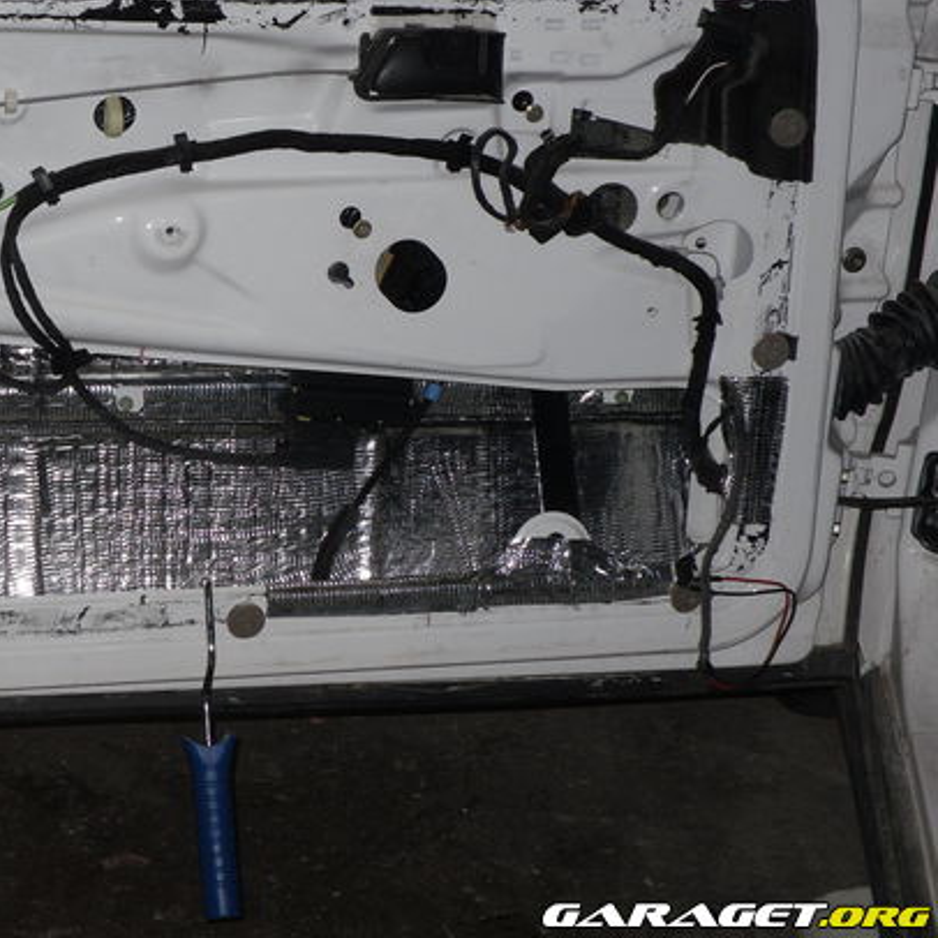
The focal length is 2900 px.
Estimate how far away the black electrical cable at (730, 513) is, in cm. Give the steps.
Edge pixels: (731, 385), (730, 690)
True span ≈ 24.5 cm
Span in pixels = √((731 - 730)² + (690 - 385)²) = 305 px
Depth = focal length · true span / span in pixels = 2900 · 24.5 / 305 = 233.0 cm
